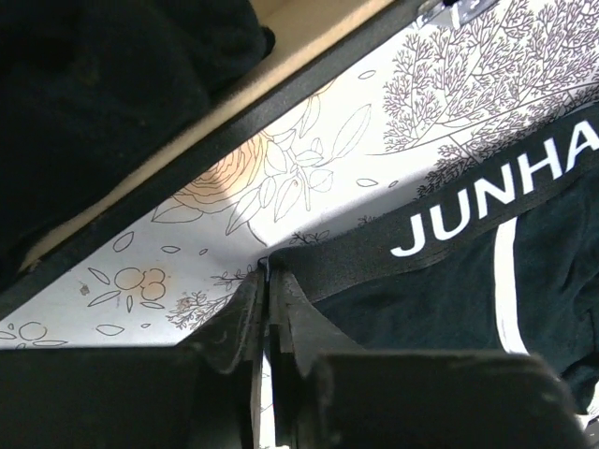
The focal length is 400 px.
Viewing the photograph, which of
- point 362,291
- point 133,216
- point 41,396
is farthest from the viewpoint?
point 362,291

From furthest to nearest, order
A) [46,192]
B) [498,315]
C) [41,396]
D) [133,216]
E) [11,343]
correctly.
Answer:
[498,315], [11,343], [133,216], [46,192], [41,396]

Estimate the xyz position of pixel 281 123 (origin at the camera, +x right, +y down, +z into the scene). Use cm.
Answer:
(-0.6, -3.1, 12.5)

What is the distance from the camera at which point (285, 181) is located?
135 mm

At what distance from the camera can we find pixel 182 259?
0.14m

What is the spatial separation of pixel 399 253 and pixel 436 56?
7.0 cm

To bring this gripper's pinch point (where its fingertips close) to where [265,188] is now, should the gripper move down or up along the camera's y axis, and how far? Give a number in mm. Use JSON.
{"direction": "up", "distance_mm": 32}

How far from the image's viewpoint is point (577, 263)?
20.7 cm

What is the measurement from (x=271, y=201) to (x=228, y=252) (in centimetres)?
2.4

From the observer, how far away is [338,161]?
138 millimetres

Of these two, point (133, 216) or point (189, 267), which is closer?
point (133, 216)

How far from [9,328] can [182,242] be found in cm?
6.3

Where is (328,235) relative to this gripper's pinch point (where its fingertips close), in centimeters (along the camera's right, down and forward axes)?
(2.1, -1.6, 0.3)

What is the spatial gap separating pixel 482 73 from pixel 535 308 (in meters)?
0.13

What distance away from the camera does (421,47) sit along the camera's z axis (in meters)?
0.13

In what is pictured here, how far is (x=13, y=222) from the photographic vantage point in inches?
2.02

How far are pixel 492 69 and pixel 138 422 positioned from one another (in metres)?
0.15

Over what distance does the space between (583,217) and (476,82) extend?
3.72 inches

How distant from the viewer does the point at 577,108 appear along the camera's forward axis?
164 mm

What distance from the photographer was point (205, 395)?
40 millimetres

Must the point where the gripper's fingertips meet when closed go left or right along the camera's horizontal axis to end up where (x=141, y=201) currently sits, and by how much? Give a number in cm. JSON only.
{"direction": "left", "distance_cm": 1.9}

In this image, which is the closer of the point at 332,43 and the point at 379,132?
the point at 332,43

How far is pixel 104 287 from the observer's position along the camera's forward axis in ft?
0.43

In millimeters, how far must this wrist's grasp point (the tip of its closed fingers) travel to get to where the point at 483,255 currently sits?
96

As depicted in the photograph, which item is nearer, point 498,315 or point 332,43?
point 332,43

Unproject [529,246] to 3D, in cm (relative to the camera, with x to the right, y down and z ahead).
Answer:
(10.5, 1.0, 19.0)

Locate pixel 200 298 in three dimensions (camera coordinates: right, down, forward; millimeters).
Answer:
(-36, 27, 146)
